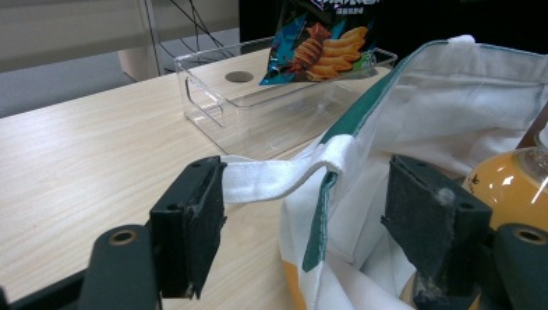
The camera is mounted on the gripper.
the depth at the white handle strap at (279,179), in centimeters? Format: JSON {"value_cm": 12.6}
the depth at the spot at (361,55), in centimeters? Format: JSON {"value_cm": 38.5}
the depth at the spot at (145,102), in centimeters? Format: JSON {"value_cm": 43.7}
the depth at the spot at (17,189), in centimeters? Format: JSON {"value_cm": 29.2}
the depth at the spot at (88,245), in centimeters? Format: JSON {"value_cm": 24.5}
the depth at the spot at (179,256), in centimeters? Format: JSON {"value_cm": 6.9}
